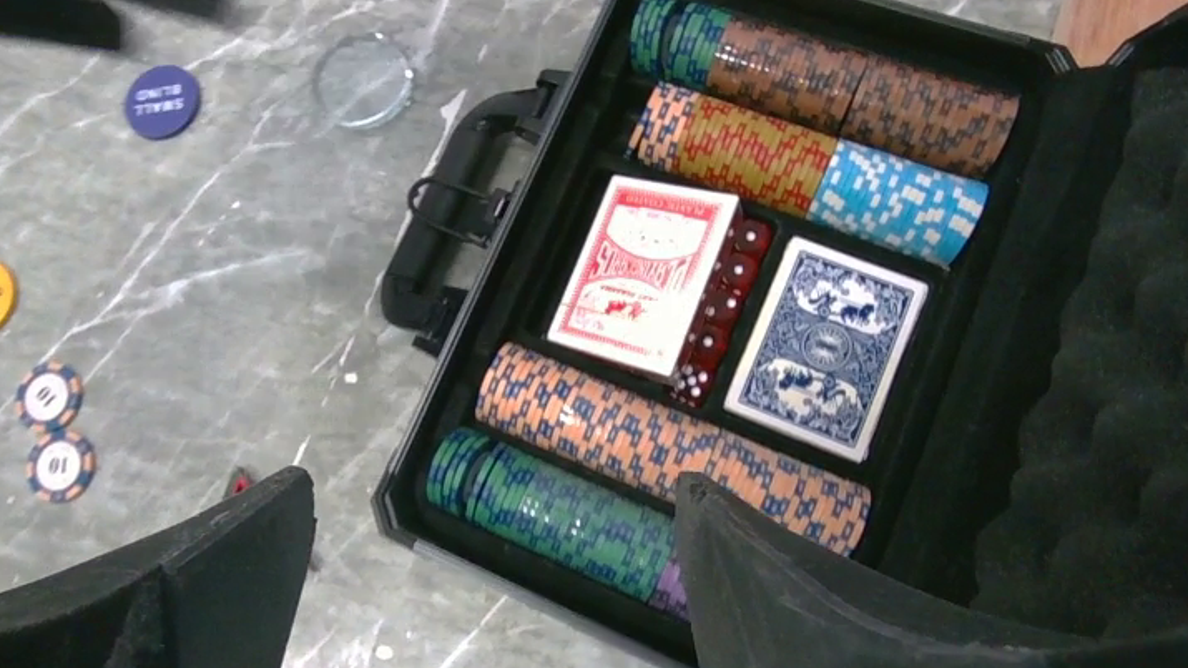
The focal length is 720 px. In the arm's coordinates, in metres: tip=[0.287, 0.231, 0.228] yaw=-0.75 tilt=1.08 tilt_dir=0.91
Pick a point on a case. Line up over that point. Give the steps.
Case: pixel (1112, 379)
Spot straight below the gripper: (571, 517)
Gap right in the image ≈ 0.200 m
Gap up in the image ≈ 0.046 m
Image right, in the arm's axes = (cos(yaw), sin(yaw)) = (cos(-0.75), sin(-0.75)) = (0.732, -0.682)
Image up, in the arm's axes = (-sin(yaw), cos(yaw)) = (0.682, 0.732)
Move = gap right × image right + gap up × image up = 0.200 × (0.732, -0.682) + 0.046 × (0.682, 0.732) = (0.178, -0.103) m
New position = tip + move = (0.287, 0.231) + (0.178, -0.103) = (0.465, 0.128) m
Distance to move = √(0.178² + (-0.103)²) = 0.206 m
Lined up already (within 0.02 m)? 0.206 ≥ 0.02, so no
